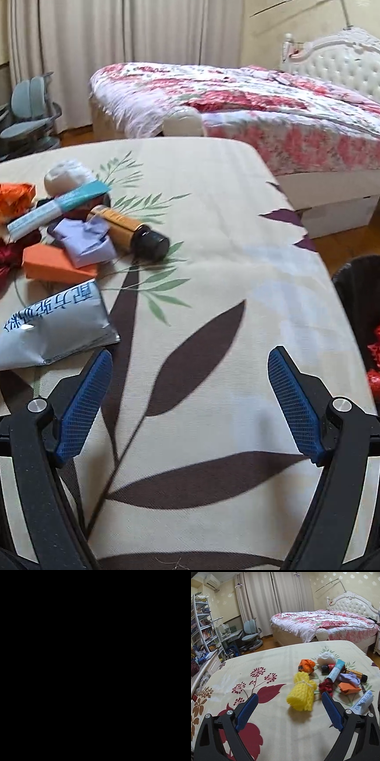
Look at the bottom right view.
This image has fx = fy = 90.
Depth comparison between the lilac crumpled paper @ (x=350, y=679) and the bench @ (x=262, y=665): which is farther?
The bench is deeper.

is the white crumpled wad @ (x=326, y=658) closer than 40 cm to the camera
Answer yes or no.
yes

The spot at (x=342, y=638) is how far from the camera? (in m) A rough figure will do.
It's 0.67 m away.

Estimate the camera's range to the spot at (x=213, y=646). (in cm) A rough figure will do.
About 120 cm from the camera.

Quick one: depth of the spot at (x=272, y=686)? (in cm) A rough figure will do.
Looks like 23 cm.

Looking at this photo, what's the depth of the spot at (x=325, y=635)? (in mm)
Somewhere near 552 mm.

